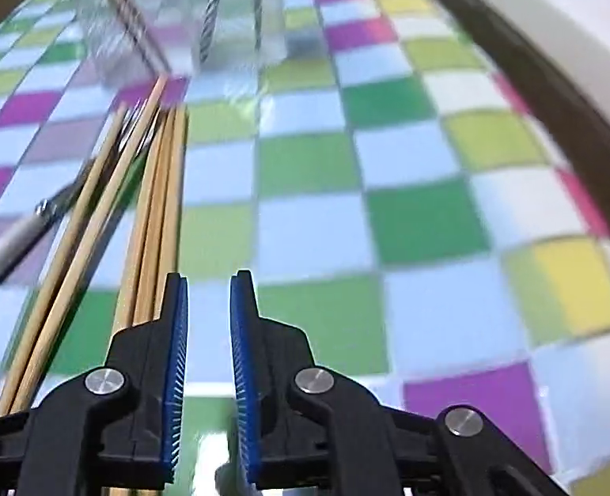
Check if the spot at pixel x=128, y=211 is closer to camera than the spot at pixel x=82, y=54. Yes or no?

yes

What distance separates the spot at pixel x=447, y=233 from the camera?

~20.2 centimetres

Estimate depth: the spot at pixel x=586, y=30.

~21.8 centimetres

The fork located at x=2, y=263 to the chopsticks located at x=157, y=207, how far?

~8.1 centimetres

